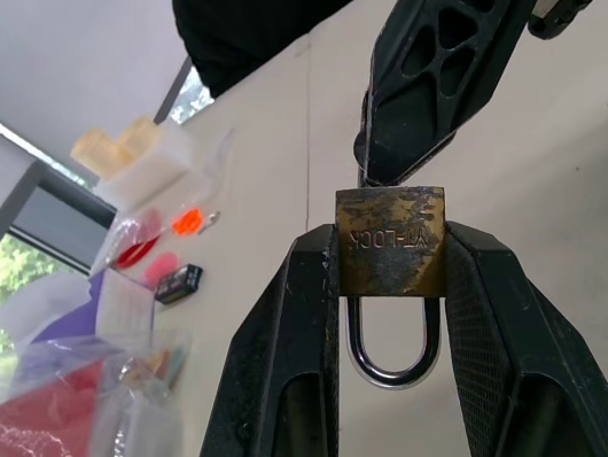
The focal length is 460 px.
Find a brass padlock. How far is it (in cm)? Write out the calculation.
Pixel: (391, 241)
Edges: (390, 187), (390, 295)
Apparent span = 295 - 187 = 108 px
True span ~ 2.3 cm
Depth = focal length * true span / apparent span = 460 * 2.3 / 108 = 9.8 cm
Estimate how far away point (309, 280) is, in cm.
7.4
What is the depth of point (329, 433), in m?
0.063
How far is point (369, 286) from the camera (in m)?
0.093
